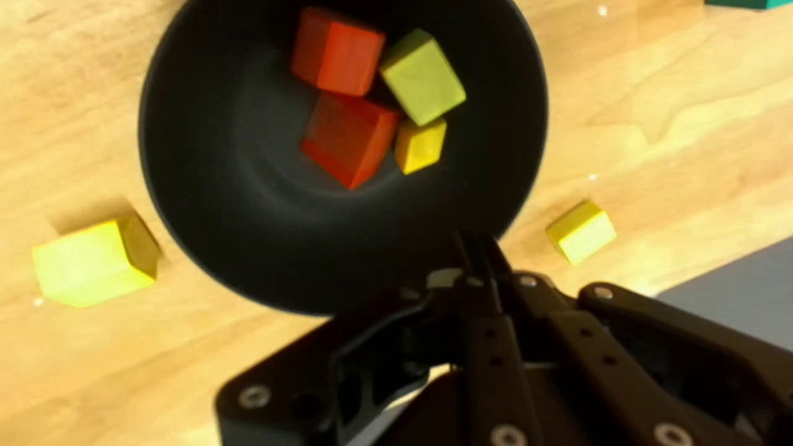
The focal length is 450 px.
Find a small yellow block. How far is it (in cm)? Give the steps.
Pixel: (420, 147)
Edge pixels: (395, 149), (442, 144)
Size in the image = sqrt((442 - 395)**2 + (149 - 144)**2) = 47 px
Actual size ~ 2.6 cm
Distance from the camera = focal length * actual size / size in the image = 450 * 2.6 / 47 = 24.9 cm
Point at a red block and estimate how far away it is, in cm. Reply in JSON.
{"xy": [347, 55], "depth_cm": 19.6}
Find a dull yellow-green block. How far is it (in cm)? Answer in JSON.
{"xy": [428, 80], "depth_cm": 21.3}
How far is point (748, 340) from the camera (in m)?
0.103
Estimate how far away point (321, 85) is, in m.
0.200
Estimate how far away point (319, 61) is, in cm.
19.5
